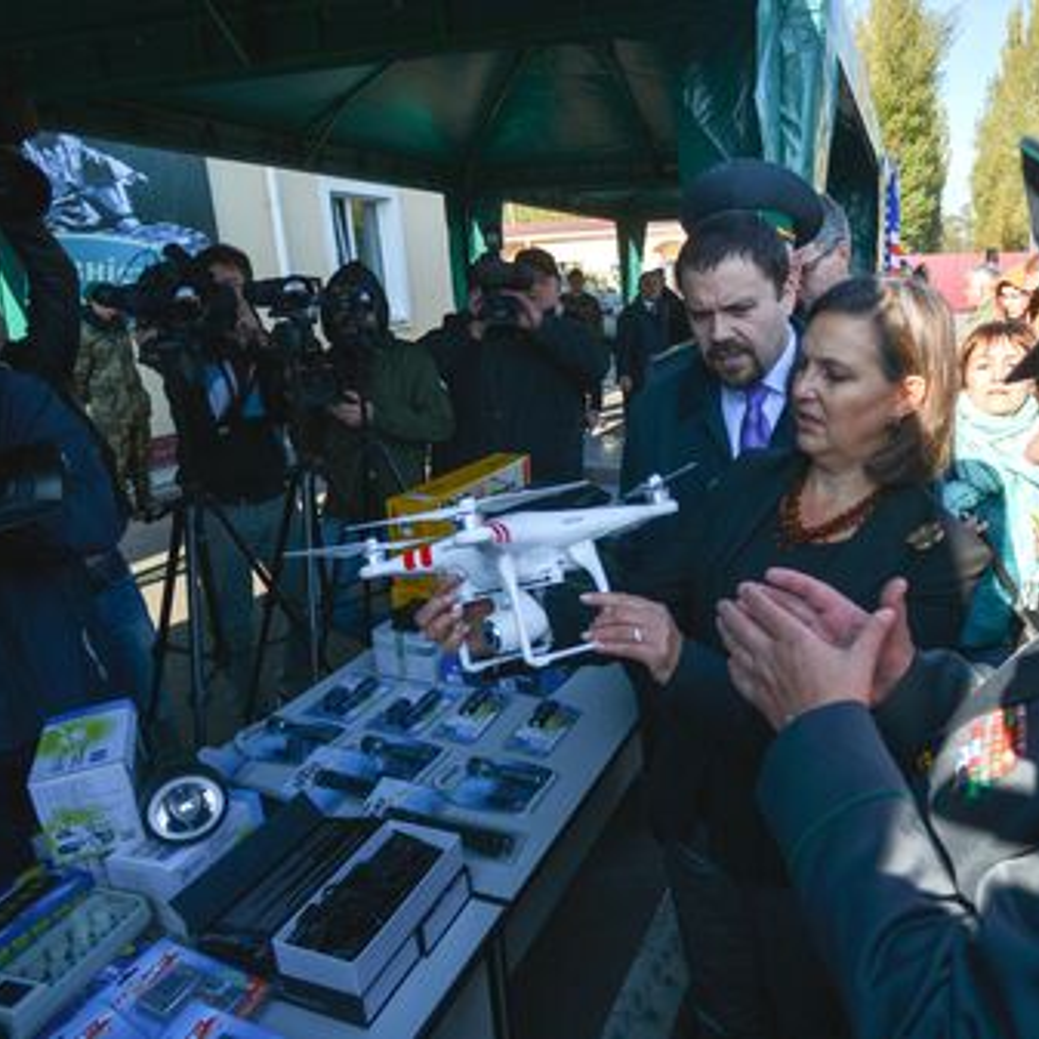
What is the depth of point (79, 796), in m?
1.677
